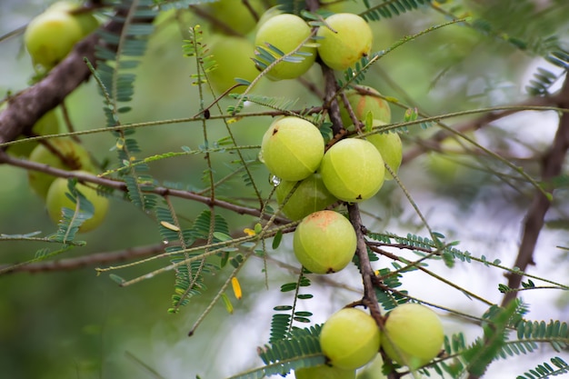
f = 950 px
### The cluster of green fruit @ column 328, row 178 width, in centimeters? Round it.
It's about 6 centimeters across.

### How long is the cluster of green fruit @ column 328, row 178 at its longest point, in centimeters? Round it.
Looks like 9 centimeters.

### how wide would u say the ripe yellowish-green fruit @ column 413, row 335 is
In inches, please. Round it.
Around 1 inch across.

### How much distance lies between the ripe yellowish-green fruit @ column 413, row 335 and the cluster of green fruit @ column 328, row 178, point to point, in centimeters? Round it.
Approximately 9 centimeters.

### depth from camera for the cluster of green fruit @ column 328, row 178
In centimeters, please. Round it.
Maybe 46 centimeters.

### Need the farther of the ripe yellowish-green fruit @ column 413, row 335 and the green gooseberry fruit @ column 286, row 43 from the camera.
The farther one is the green gooseberry fruit.

